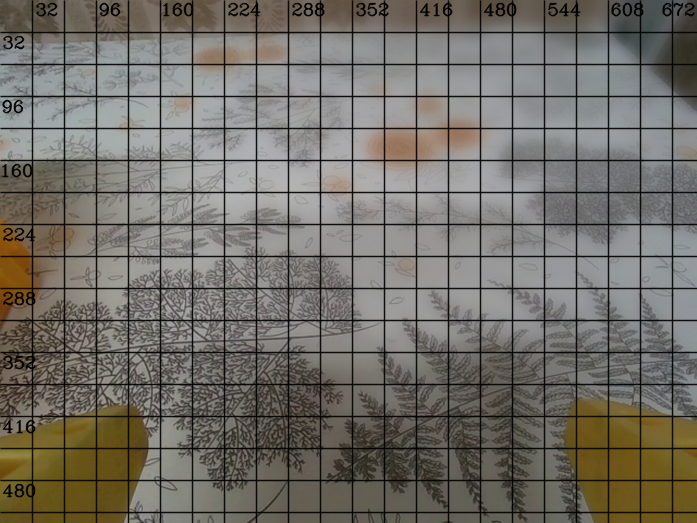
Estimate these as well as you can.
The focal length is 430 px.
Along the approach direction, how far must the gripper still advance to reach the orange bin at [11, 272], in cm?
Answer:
9.0 cm
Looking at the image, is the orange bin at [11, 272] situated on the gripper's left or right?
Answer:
left
